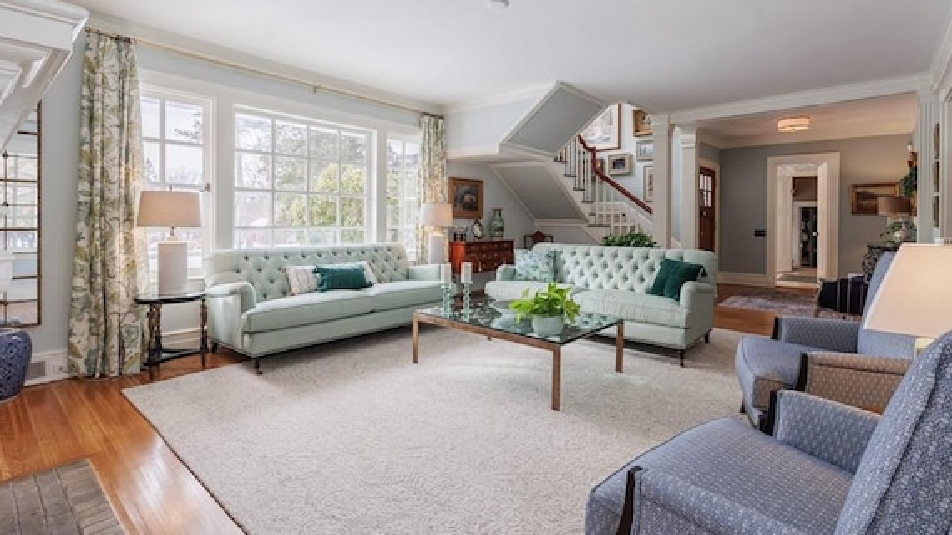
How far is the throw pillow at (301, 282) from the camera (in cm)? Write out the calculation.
Opposite edges: (287, 280), (316, 280)
Physical span ≈ 25.7 cm
Span in pixels = 316 - 287 = 29 px
Focal length ≈ 480 px
Distance = focal length · physical span / span in pixels = 480 · 25.7 / 29 = 425.4 cm
